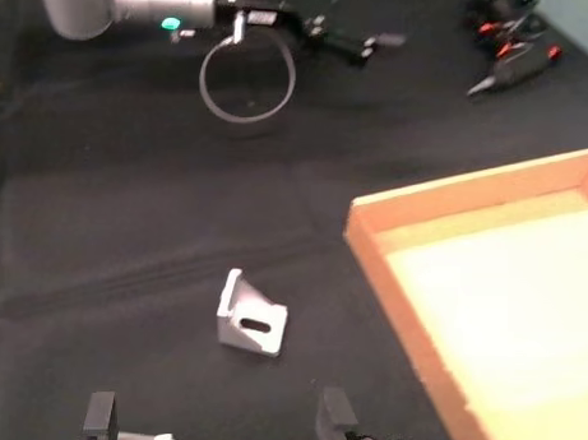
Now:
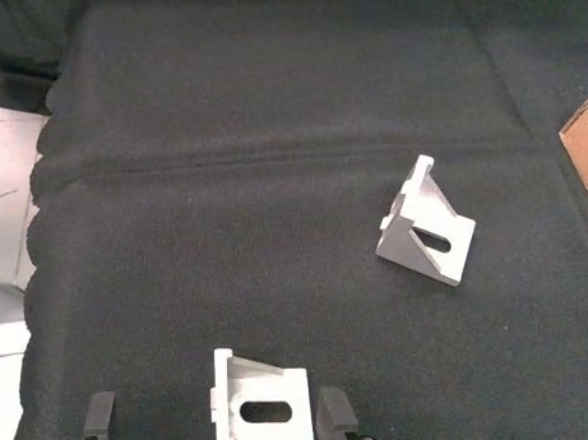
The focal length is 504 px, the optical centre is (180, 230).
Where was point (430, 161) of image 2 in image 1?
[238, 272]
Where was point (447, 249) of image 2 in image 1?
[268, 330]
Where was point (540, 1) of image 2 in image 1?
[328, 139]
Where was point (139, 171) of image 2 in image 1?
[47, 303]
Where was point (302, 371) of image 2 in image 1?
[169, 436]
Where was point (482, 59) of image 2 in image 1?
[291, 185]
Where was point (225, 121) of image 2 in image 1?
[109, 257]
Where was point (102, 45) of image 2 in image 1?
[15, 209]
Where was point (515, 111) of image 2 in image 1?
[315, 221]
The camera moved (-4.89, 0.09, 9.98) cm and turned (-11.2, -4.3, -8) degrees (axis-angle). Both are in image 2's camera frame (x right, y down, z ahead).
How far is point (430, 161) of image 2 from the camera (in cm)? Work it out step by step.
Match in image 1: (238, 272)
Lens distortion: small
Without the rotation = (238, 272) rotated by (11.2, 4.3, 8) degrees = (277, 184)
Disparity in x = 277 - 430 = -153 px
Pixels from centre = 277 - 180 = 97 px
Depth = (focal length · move right - pixels from centre · move ahead) / disparity = (504 · (-4.89) - 97 · 9.98) / (-153) = (-2464.56 - 968.06) / (-153) = -3432.62 / (-153) = 22.4 cm
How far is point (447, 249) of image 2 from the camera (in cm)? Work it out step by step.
Match in image 1: (268, 330)
Lens distortion: small
Without the rotation = (268, 330) rotated by (11.2, 4.3, 8) degrees = (297, 245)
Disparity in x = 297 - 447 = -150 px
Pixels from centre = 297 - 180 = 117 px
Depth = (focal length · move right - pixels from centre · move ahead) / disparity = (504 · (-4.89) - 117 · 9.98) / (-150) = (-2464.56 - 1167.66) / (-150) = -3632.22 / (-150) = 24.2 cm
